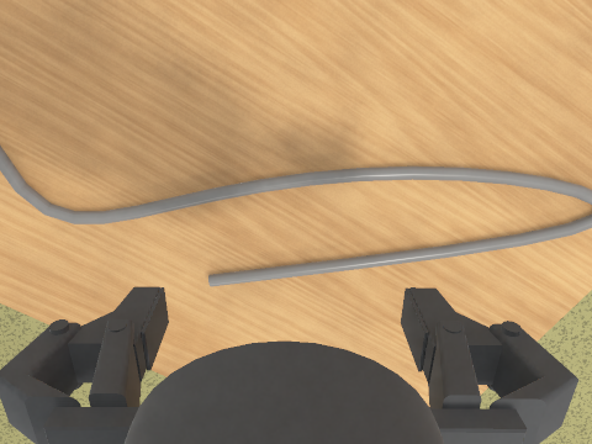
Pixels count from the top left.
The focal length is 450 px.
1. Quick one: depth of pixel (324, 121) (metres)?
0.207 metres.
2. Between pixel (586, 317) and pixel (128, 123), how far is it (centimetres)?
26.6 centimetres.
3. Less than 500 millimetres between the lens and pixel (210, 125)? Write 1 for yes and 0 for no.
1
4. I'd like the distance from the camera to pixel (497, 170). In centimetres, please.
21.6 centimetres.
